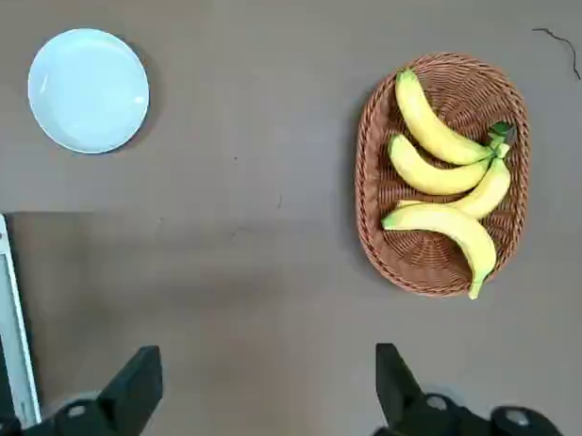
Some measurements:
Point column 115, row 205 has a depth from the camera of 586 mm.
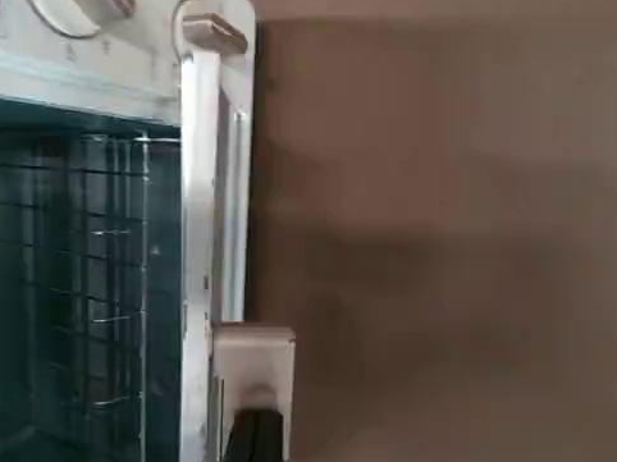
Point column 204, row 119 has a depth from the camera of 206 mm.
